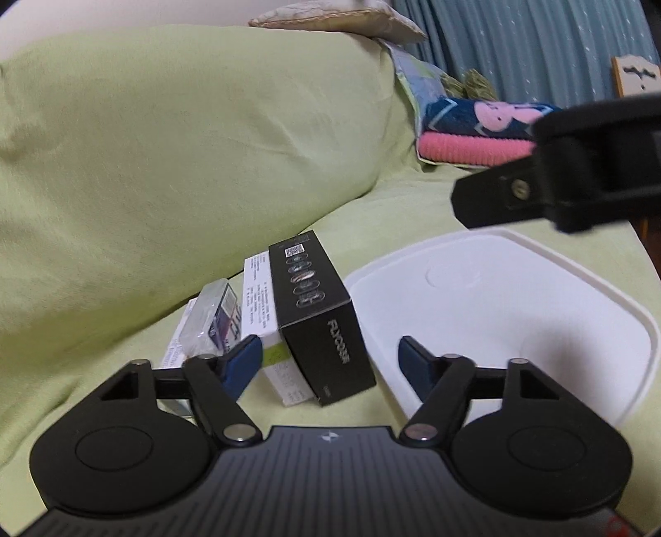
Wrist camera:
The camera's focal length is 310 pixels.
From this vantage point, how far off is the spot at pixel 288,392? Estimated at 20 centimetres.
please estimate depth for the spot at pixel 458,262 The camera is 31 centimetres from the spot at pixel 458,262.
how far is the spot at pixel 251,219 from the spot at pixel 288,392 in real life approx 31 centimetres
